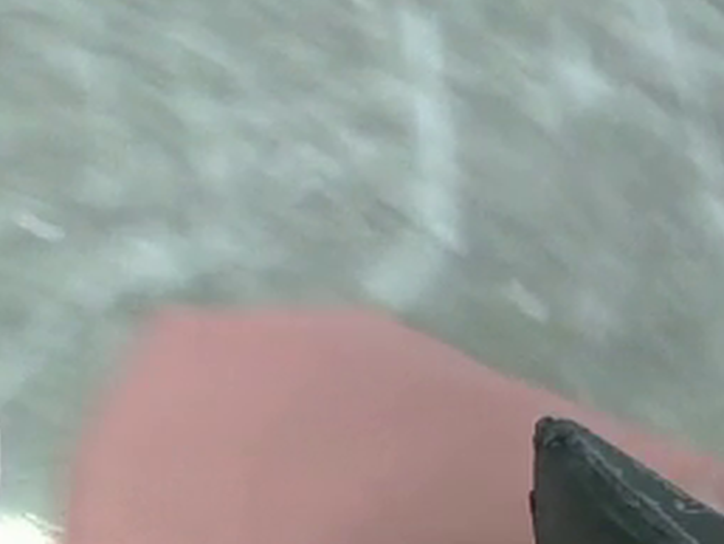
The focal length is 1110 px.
- Report the point-to-point distance between the spot at pixel (283, 170) and the spot at pixel (629, 432). I need it in millimeters.
= 157
- is the spot at pixel (629, 432) closer than 220 millimeters to the camera
(Y/N)
= N
- Tell me how far it is between the spot at pixel (142, 238) and the spot at pixel (336, 139). I need it in millimeters.
= 83
- How far off is the spot at pixel (336, 139) from whoever took this picture? I need it in millimeters.
= 417
- What's the camera's distance to the spot at pixel (542, 249)? I need it in millimeters.
= 416
- How far off is the spot at pixel (283, 170) from whoever took this picture? I need it in millimeters.
= 409
- The spot at pixel (556, 218) from the spot at pixel (328, 131), distance? I need it in millimeters.
= 92
